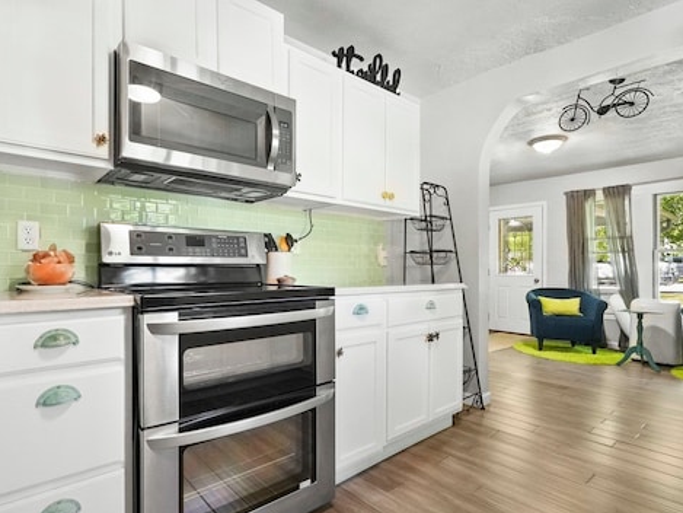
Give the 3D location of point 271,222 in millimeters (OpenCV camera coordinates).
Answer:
(-416, -199, 2363)

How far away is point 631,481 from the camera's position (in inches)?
83.9

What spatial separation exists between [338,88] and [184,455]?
197 cm

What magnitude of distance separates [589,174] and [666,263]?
1.60m

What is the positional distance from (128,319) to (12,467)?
49 centimetres

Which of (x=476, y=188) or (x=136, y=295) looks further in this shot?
(x=476, y=188)

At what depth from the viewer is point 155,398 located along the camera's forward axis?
1.26 meters

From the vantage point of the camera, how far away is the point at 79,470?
1.16 meters

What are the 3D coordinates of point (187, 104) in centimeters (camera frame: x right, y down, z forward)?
(-63, -61, 161)

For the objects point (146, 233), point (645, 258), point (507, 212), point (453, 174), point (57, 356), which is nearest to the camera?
point (57, 356)

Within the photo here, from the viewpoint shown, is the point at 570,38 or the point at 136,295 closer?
the point at 136,295

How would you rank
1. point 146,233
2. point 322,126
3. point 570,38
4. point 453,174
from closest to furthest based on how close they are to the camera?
point 146,233, point 322,126, point 570,38, point 453,174

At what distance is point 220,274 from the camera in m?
1.97

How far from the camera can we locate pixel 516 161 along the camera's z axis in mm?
5765

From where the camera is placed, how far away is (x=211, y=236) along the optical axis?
1937 millimetres

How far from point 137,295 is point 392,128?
6.39 ft

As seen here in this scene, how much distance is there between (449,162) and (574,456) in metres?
2.21

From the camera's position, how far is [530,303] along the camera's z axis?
5.79 m

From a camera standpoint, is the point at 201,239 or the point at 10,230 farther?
the point at 201,239

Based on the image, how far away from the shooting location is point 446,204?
133 inches

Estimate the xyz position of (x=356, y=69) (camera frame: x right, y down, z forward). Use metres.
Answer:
(0.09, -1.36, 3.00)

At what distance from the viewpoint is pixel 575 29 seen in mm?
2702

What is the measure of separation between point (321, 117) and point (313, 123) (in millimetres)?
68
